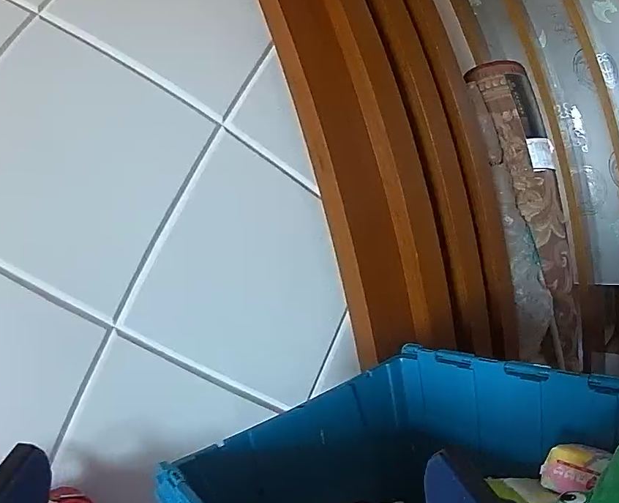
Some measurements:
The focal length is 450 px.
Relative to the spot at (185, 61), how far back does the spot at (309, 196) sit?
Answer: Roughly 5.3 inches.
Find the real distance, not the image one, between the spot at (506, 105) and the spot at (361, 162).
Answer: Roughly 24.5 inches.
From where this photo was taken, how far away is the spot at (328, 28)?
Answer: Roughly 33.8 inches.
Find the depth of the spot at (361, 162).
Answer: Roughly 34.2 inches.
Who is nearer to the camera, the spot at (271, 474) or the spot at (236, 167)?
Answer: The spot at (271, 474).
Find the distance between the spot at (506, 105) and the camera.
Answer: Roughly 46.1 inches.
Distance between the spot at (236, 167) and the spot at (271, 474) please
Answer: Roughly 21.8 inches.
